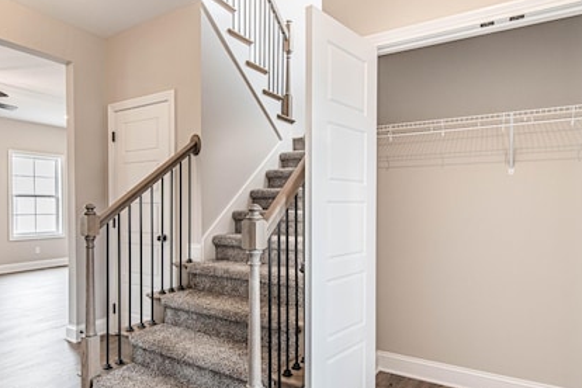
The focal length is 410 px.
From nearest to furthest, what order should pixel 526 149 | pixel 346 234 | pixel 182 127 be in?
pixel 346 234 → pixel 526 149 → pixel 182 127

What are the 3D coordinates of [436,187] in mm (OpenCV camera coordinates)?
(1006, -41, 2923)

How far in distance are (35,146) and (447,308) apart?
7.48 metres

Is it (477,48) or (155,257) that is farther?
(155,257)

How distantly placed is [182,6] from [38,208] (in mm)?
5991

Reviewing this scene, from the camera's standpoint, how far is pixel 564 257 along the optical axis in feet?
8.38

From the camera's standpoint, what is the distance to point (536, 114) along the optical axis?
266cm

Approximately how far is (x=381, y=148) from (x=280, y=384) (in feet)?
6.02

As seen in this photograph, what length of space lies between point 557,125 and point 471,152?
49 cm

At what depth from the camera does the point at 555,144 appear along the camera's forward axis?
8.51ft

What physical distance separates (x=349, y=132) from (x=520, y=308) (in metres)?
1.67

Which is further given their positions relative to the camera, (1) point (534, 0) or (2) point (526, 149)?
(2) point (526, 149)

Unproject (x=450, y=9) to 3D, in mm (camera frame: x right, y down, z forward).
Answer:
(831, -970, 2226)

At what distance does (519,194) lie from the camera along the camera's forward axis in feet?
8.84

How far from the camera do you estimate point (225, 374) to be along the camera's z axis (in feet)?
7.01

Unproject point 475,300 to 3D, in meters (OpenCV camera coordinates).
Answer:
(1.23, 0.71, 2.80)

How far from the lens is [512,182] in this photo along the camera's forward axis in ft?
8.90

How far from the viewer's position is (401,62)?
121 inches

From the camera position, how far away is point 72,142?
3557 millimetres

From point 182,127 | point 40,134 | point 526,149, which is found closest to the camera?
point 526,149

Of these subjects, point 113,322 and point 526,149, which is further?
point 113,322

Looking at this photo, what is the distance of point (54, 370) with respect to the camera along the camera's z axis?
2893mm

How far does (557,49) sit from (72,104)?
145 inches
